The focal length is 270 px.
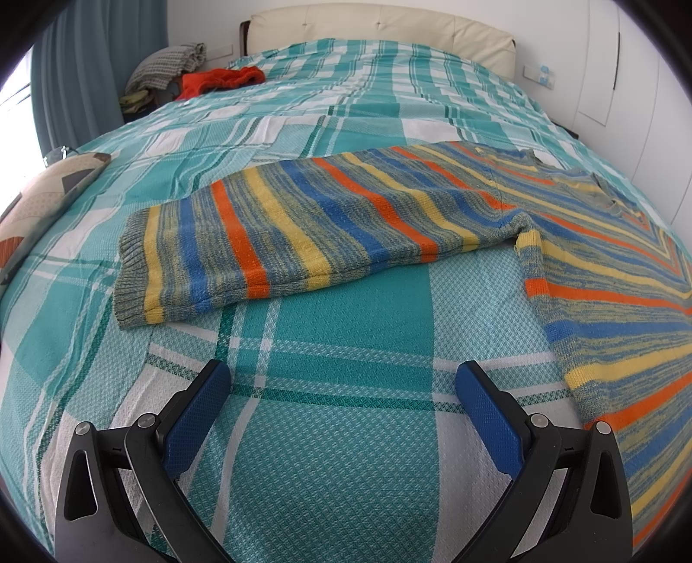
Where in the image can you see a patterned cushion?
(39, 203)

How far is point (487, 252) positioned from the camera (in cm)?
13.6

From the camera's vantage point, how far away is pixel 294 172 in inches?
6.76

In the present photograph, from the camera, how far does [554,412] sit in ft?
0.241

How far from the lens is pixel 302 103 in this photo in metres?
0.367

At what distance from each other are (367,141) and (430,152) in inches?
2.40

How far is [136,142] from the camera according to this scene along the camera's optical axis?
287 millimetres

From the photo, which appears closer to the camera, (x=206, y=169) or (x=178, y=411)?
(x=178, y=411)

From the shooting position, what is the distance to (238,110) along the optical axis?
1.183 ft

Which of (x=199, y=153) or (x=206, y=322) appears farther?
(x=199, y=153)

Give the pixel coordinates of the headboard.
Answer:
(381,26)

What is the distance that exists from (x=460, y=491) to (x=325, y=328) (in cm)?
8.0

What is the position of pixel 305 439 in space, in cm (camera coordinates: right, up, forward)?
(-1.2, -5.0, 7.8)

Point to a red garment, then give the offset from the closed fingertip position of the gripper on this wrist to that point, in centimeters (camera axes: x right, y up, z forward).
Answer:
[220,80], offset (-51.4, 91.1, 65.5)

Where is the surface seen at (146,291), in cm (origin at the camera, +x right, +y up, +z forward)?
(-9.7, -0.2, 10.7)

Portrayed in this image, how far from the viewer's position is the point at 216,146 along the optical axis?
0.226 m

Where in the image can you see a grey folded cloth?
(169, 65)

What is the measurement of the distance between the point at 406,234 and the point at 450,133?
0.751ft

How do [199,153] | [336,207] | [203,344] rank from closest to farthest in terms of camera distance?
1. [203,344]
2. [336,207]
3. [199,153]

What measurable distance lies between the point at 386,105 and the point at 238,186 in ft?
0.929

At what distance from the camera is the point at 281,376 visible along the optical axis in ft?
0.301
